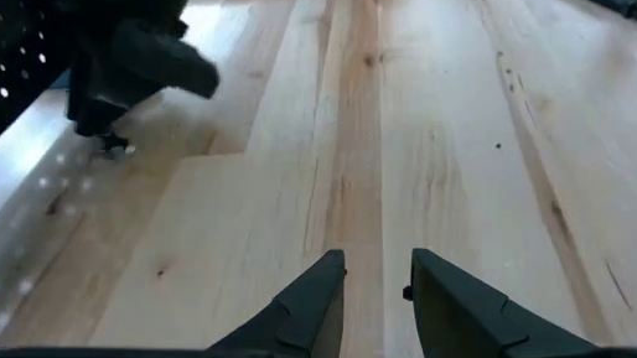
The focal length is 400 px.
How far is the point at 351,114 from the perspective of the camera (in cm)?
27.3

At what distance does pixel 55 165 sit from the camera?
11.41 inches

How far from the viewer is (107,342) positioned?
0.595ft

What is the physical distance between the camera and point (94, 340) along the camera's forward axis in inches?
7.23

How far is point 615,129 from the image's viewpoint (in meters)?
0.220

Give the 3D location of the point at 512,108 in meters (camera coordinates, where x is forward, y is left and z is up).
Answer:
(0.250, -0.124, 0.045)

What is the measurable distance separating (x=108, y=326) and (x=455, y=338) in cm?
17.2

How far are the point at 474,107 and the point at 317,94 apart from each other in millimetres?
110

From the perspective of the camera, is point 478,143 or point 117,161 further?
point 117,161

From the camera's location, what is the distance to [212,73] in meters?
0.247

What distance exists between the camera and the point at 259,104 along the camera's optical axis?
30.1cm

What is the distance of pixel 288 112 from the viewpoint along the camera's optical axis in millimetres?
289

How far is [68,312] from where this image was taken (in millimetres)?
197

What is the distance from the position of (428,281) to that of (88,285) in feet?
0.617

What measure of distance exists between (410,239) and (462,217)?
0.029m

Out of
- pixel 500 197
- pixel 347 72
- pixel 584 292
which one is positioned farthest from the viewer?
pixel 347 72

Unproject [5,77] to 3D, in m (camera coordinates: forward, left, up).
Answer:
(0.270, 0.198, 0.064)

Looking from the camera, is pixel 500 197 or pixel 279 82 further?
pixel 279 82

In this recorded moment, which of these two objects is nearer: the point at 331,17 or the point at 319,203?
the point at 319,203

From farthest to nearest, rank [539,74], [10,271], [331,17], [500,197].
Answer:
[331,17] > [539,74] > [10,271] > [500,197]

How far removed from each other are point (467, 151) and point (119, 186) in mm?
215

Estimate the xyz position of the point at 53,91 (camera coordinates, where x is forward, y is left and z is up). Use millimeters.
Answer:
(374, 234, 78)

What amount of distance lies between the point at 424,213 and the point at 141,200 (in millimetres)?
166
